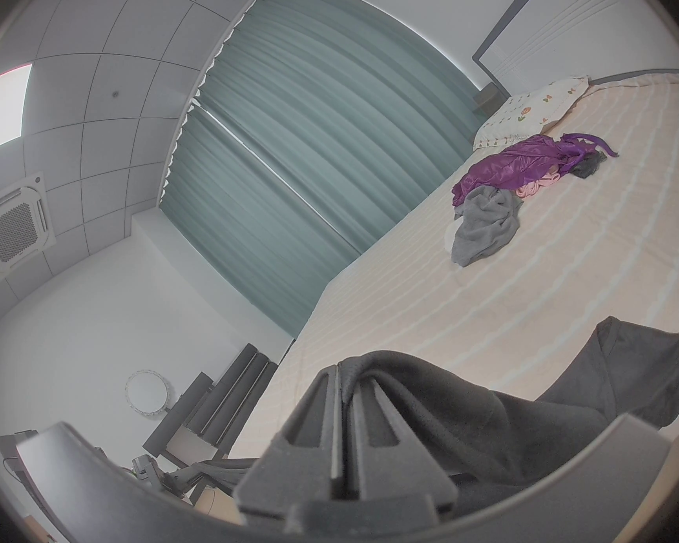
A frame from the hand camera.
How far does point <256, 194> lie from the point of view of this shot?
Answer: around 6.1 feet
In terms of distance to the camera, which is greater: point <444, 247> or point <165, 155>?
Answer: point <165, 155>
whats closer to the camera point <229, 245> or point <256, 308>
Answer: point <229, 245>
